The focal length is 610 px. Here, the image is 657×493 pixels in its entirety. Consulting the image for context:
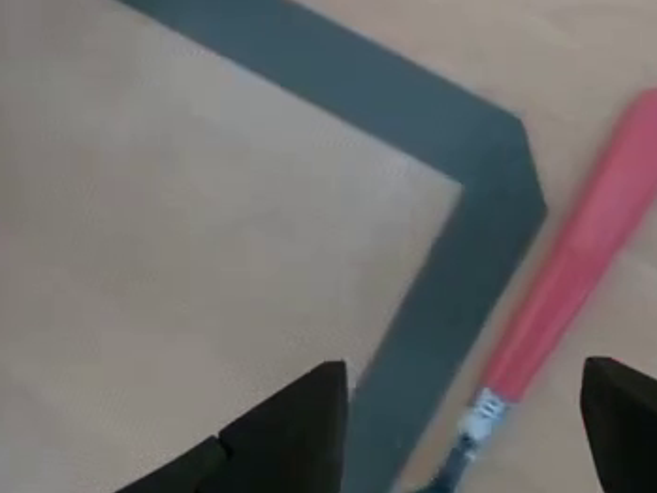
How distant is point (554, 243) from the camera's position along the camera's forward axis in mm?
174

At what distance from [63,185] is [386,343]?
4.79 inches

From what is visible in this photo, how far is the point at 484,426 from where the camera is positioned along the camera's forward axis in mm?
173

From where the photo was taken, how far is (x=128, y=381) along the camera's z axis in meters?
0.217

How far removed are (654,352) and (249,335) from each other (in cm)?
12.6

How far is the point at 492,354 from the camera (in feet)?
0.589

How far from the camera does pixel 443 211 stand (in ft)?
0.600

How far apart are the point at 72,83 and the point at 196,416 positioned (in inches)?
4.64

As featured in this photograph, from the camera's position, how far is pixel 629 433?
0.081 metres

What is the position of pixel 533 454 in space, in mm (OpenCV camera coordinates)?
(64, 64, 180)

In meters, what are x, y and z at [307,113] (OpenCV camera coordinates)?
(-0.006, -0.041, 0.193)

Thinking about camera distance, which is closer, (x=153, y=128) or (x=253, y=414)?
(x=253, y=414)

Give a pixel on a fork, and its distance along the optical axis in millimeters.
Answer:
(552, 313), 169 millimeters

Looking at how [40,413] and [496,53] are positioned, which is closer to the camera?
[496,53]

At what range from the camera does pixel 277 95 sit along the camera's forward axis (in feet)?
0.641

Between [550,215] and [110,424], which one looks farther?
[110,424]

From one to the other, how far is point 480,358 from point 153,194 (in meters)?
0.119

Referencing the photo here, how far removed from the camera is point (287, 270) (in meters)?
0.198
